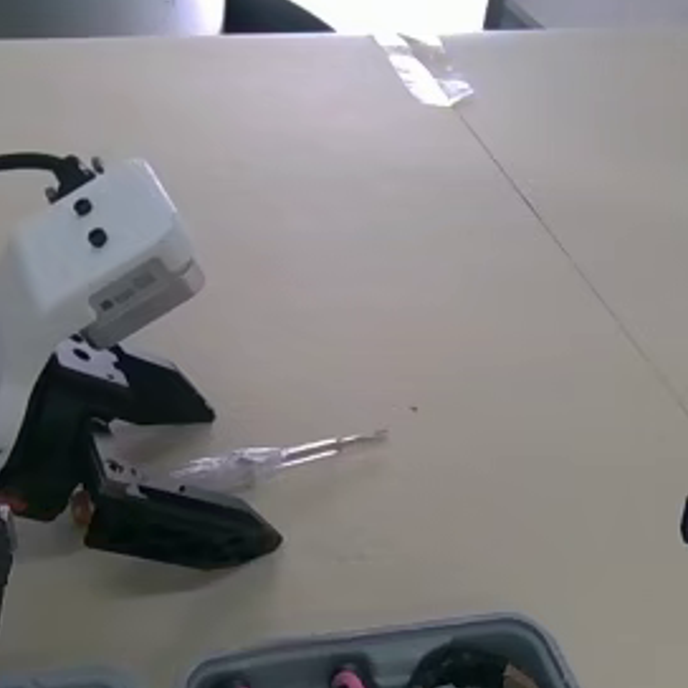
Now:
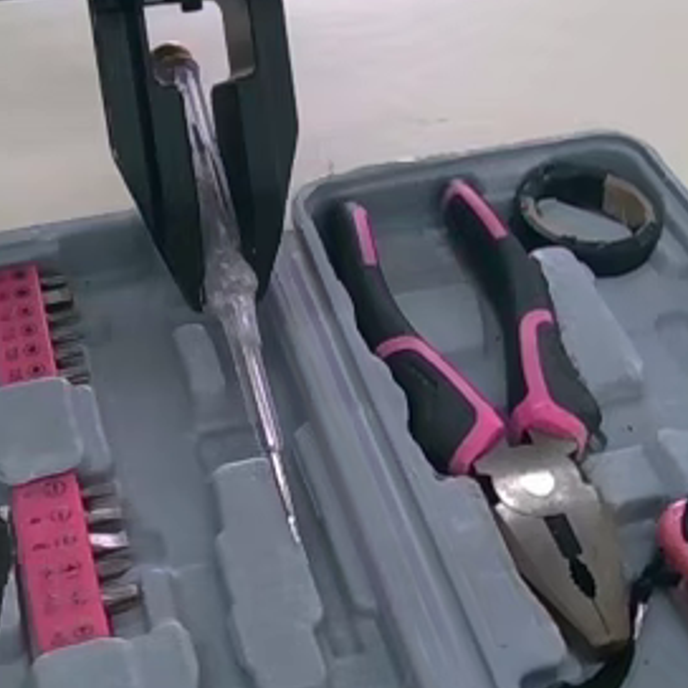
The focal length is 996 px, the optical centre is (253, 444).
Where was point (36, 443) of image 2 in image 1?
out of view
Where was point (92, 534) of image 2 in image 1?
out of view
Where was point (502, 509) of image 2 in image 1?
out of view
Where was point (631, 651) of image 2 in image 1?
out of view
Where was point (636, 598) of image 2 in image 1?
out of view
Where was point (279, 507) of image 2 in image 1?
out of view
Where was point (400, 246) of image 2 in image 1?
out of view
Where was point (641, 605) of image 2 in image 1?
out of view
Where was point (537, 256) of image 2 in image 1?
out of view
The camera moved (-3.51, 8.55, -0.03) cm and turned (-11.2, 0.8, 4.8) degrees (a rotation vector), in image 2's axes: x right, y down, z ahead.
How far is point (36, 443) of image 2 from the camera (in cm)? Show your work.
In image 1: out of view, so can't triangulate
Depth ≈ 24.6 cm
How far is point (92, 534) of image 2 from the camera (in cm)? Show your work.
In image 1: out of view, so can't triangulate
Depth ≈ 23.5 cm
